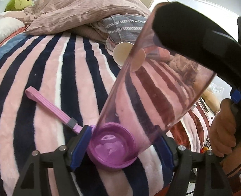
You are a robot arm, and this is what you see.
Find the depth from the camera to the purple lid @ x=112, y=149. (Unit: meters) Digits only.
0.102
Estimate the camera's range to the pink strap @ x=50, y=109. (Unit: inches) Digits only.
4.9
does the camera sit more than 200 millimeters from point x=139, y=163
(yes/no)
No
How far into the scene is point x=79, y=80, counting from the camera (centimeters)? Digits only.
19.9
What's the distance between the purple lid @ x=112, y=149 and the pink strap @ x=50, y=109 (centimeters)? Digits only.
9.9
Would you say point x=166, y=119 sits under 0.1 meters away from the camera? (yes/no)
Yes
